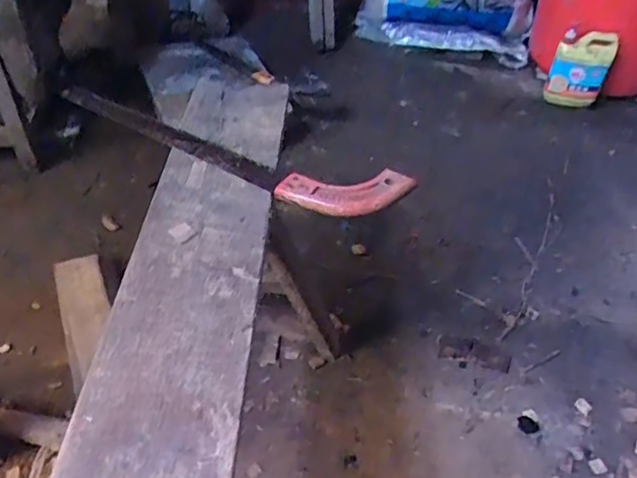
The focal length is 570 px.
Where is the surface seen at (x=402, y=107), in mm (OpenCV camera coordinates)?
(240, -374, 1614)

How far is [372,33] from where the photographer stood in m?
1.860

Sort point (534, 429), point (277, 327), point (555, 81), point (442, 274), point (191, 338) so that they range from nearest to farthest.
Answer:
point (191, 338) < point (534, 429) < point (277, 327) < point (442, 274) < point (555, 81)

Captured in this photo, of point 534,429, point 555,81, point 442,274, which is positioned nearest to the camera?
point 534,429

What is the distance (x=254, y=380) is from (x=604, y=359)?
2.150ft

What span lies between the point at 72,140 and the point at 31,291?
0.496 meters

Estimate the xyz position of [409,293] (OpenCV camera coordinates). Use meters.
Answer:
(0.185, 0.111, 1.157)

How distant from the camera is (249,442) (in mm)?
931

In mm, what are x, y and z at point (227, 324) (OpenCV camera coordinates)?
(-84, 79, 525)

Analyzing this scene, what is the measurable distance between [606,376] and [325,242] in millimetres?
591

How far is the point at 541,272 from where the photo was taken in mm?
1206

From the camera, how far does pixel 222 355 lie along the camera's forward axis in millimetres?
502

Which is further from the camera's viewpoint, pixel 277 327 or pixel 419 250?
pixel 419 250

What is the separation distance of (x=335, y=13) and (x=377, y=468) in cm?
141.3

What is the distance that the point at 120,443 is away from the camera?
1.449ft

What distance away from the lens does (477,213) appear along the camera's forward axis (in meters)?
1.306

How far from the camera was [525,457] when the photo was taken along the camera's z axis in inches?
36.44

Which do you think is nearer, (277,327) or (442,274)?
(277,327)

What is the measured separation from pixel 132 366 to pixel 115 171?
1.065 m

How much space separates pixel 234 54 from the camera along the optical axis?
1544 millimetres

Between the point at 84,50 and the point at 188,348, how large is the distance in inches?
59.93

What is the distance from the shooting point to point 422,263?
1217 mm

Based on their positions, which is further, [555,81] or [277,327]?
[555,81]
